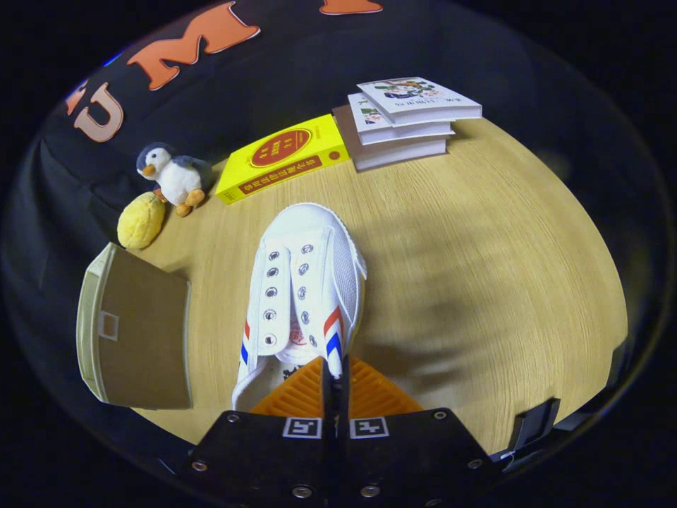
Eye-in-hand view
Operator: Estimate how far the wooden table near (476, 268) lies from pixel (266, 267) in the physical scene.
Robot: 20.1cm
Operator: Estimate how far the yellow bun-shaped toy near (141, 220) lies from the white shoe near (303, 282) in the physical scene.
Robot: 55.2cm
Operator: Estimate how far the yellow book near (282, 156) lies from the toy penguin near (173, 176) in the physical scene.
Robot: 26.9cm
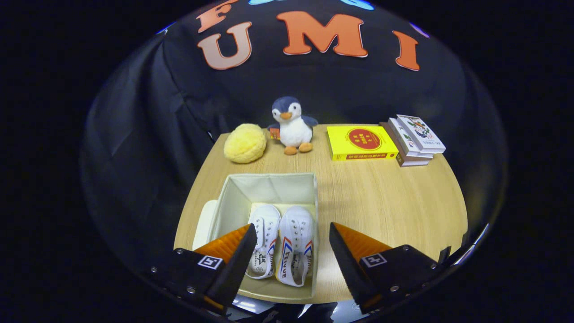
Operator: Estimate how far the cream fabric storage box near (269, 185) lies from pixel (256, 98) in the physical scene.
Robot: 58.1cm
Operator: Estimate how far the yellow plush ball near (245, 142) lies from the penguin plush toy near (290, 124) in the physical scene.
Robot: 16.8cm
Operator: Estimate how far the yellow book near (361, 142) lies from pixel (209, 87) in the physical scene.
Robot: 83.2cm
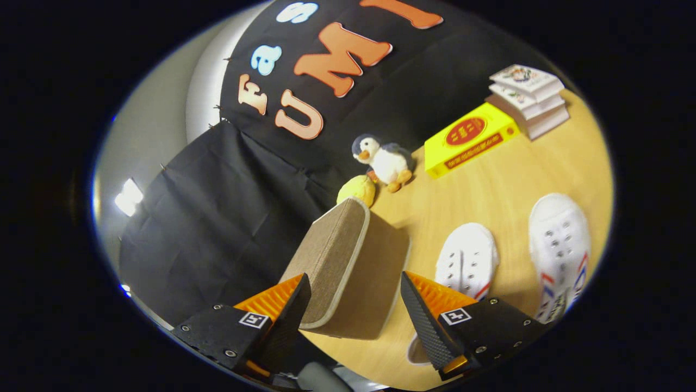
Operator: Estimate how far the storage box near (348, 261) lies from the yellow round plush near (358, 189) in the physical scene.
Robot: 38.6cm
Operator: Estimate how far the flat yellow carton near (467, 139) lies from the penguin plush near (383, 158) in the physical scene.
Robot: 26.2cm
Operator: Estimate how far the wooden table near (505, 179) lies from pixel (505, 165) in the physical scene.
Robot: 4.2cm
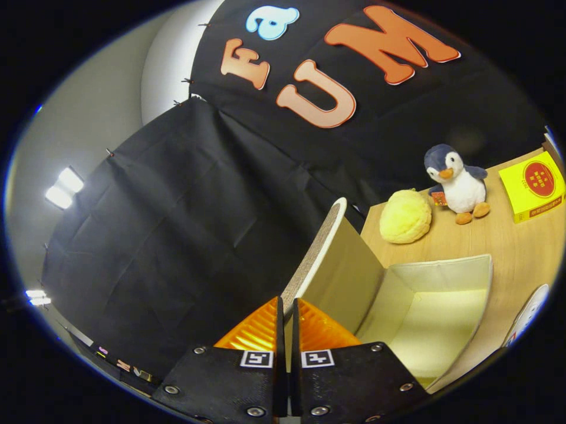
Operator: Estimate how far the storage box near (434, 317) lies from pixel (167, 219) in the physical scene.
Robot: 102.8cm
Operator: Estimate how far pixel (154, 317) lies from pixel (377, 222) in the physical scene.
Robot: 111.7cm
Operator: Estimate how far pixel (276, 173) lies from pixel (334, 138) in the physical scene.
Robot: 36.2cm
